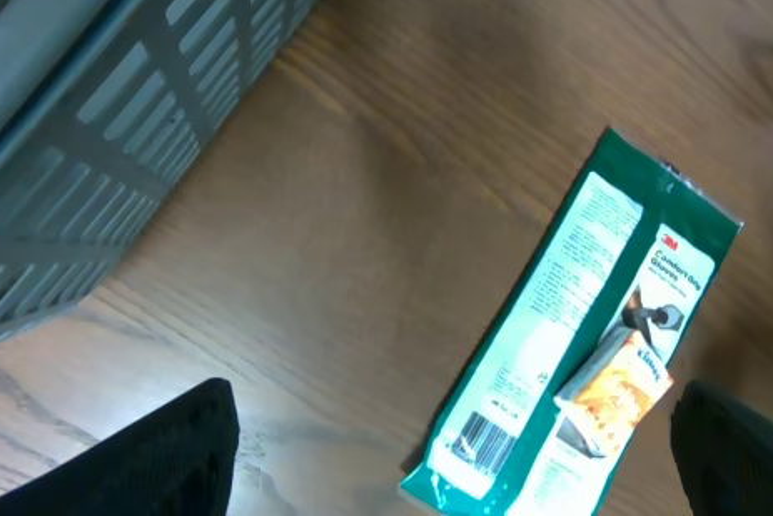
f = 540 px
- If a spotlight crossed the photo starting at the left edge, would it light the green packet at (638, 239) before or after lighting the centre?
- After
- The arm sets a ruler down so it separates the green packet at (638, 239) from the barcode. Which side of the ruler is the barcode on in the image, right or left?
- Left
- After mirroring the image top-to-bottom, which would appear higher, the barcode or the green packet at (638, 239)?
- The barcode
